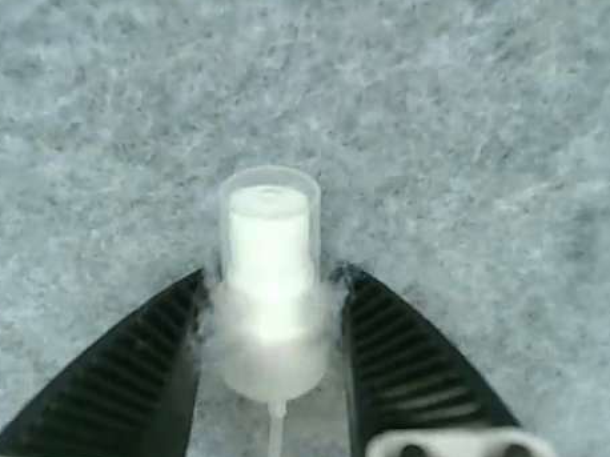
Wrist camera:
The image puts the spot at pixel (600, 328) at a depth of 0.139 metres.
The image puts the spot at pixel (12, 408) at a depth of 0.144 metres.
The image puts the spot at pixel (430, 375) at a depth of 0.096 metres.
